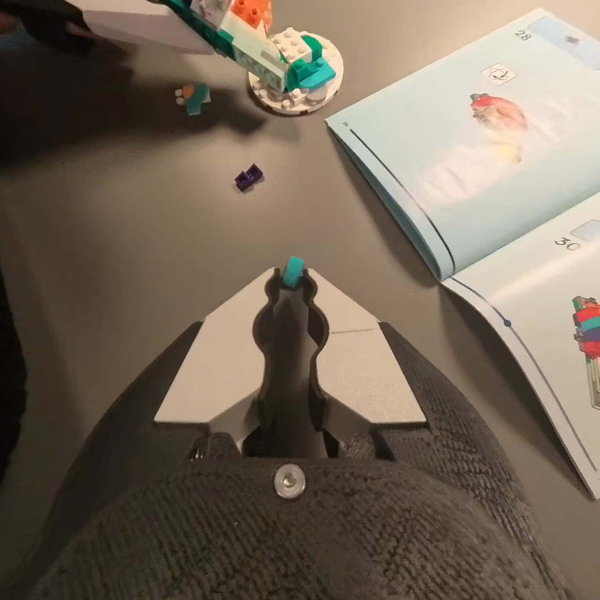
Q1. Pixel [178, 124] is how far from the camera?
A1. 177 millimeters

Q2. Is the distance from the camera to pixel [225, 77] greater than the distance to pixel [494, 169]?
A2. yes

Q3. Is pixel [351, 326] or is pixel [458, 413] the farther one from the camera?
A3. pixel [351, 326]

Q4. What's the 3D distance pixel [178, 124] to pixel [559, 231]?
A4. 240 millimeters

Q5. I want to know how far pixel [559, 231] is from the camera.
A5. 150 millimeters

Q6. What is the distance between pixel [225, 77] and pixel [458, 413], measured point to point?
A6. 236 millimeters

